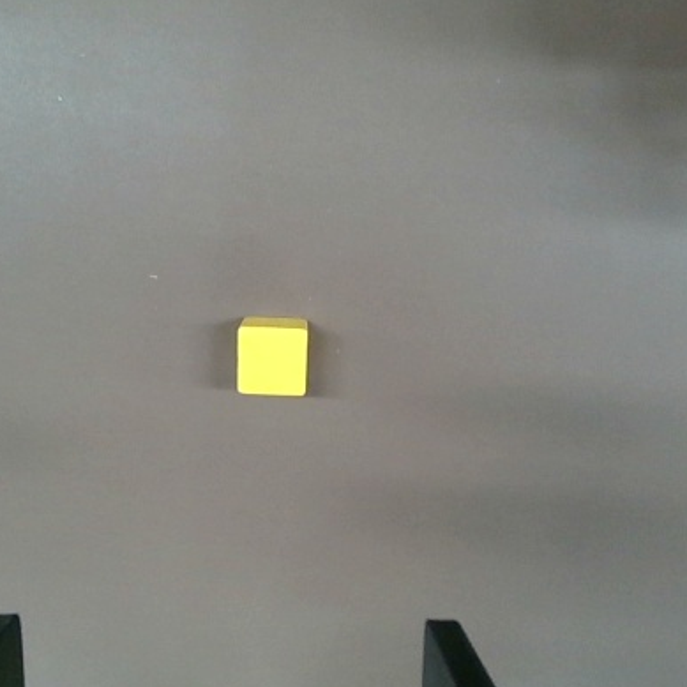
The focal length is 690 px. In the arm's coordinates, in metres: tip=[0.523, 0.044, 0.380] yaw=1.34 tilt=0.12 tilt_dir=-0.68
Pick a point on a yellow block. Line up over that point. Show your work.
Yellow block: pixel (272, 341)
Where the gripper would land: (279, 365)
Gap right in the image ≈ -0.005 m
Gap up in the image ≈ 0.016 m
Image right, in the arm's axes = (cos(yaw), sin(yaw)) = (cos(1.34), sin(1.34)) = (0.229, 0.973)
Image up, in the arm's axes = (-sin(yaw), cos(yaw)) = (-0.973, 0.229)
Move = gap right × image right + gap up × image up = -0.005 × (0.229, 0.973) + 0.016 × (-0.973, 0.229) = (-0.017, -0.001) m
Goal = tip + move = (0.523, 0.044) + (-0.017, -0.001) = (0.506, 0.043) m
Distance to move = √((-0.017)² + (-0.001)²) = 0.017 m
Already lined up (within 0.02 m)? 0.017 < 0.02, so yes
